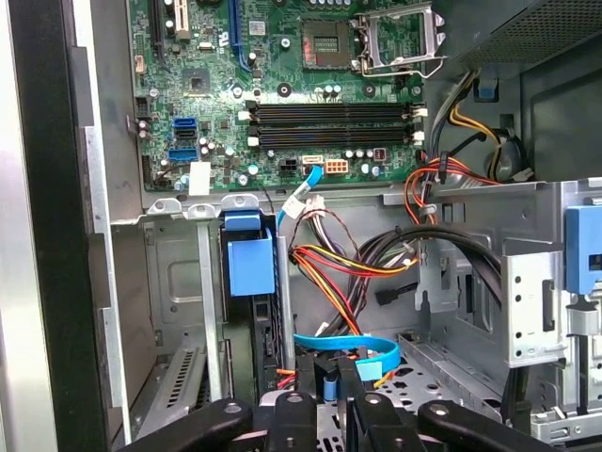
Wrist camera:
Depth-wise, of the disk @ x=251, y=266 and the green motherboard @ x=283, y=85, the nearer is the disk.
Between the spot at x=242, y=424 and the dull grey sheet-metal drive cage @ x=174, y=283, the nearer to the camera turns out to be the spot at x=242, y=424.
Of the spot at x=427, y=340 and the spot at x=523, y=242, the one in front from the camera's view is the spot at x=523, y=242.
Between the spot at x=201, y=86 and the spot at x=87, y=329, the nearer to the camera turns out to be the spot at x=87, y=329.
From the camera's viewpoint, the closer of the spot at x=289, y=155 and the spot at x=22, y=116 is the spot at x=22, y=116.
Going straight from the green motherboard @ x=283, y=85 to the disk @ x=251, y=266 covers 7.8 inches.
The distance separating the spot at x=87, y=329 and the dull grey sheet-metal drive cage @ x=174, y=283 is roughly 6.8 inches.
